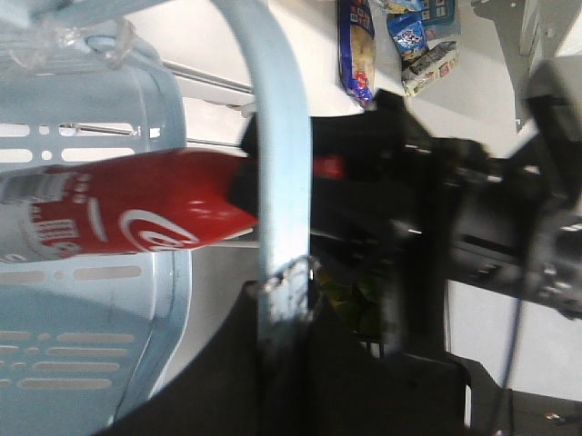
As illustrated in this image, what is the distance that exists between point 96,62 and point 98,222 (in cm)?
8.4

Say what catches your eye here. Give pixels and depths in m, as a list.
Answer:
- pale blue handle (283, 137): 0.095 m

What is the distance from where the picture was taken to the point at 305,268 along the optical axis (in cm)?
10.0

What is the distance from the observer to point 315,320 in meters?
0.100

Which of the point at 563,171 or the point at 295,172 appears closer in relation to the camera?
the point at 295,172

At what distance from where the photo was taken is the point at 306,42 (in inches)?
25.40

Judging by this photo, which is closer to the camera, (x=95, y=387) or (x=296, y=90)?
(x=296, y=90)

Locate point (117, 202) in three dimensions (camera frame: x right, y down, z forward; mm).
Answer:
(-58, 2, 163)

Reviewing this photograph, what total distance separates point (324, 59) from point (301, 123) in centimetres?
63.6

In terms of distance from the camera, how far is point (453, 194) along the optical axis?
0.196m

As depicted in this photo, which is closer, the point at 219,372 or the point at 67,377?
the point at 219,372

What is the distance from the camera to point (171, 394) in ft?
0.224

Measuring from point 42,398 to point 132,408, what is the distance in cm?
7.0

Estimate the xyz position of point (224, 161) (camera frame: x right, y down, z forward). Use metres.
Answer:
(-0.020, -0.013, 0.160)

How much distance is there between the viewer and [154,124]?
28.1cm

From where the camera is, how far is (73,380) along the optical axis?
0.275 m

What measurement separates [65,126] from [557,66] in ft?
0.922

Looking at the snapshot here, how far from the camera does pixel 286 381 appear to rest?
0.286 feet
